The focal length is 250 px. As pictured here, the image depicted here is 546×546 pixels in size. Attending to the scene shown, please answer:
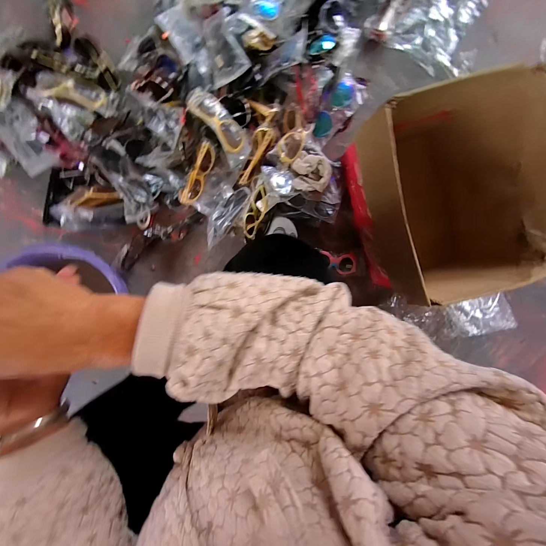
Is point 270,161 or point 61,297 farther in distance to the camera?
point 270,161

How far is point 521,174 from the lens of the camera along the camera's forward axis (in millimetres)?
519

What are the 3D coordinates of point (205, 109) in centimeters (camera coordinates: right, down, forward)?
(-14.9, -35.8, 54.5)

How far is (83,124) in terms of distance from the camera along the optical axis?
60.0 cm

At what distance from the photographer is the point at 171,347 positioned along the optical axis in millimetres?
176

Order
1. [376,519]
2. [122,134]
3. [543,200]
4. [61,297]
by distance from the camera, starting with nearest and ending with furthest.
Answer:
[376,519] < [61,297] < [543,200] < [122,134]

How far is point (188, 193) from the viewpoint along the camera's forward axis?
60.0 centimetres

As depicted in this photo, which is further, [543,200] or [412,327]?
[543,200]

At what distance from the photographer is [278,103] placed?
574 mm

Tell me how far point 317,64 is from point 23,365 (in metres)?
0.748

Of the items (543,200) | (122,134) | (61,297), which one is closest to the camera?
(61,297)

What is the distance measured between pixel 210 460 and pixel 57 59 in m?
0.909

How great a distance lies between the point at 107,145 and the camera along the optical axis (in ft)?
1.894

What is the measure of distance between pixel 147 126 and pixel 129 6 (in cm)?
39.2

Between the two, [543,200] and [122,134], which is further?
[122,134]

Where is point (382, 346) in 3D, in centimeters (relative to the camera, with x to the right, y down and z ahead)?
(7.7, 5.1, 17.5)

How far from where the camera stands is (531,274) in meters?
0.488

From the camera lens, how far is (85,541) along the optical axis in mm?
221

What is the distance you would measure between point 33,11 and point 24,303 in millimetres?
907

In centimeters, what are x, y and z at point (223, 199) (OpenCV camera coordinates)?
(-12.4, -18.4, 62.0)

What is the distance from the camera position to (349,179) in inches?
25.18

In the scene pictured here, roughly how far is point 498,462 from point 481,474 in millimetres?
11

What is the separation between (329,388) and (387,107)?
464 millimetres
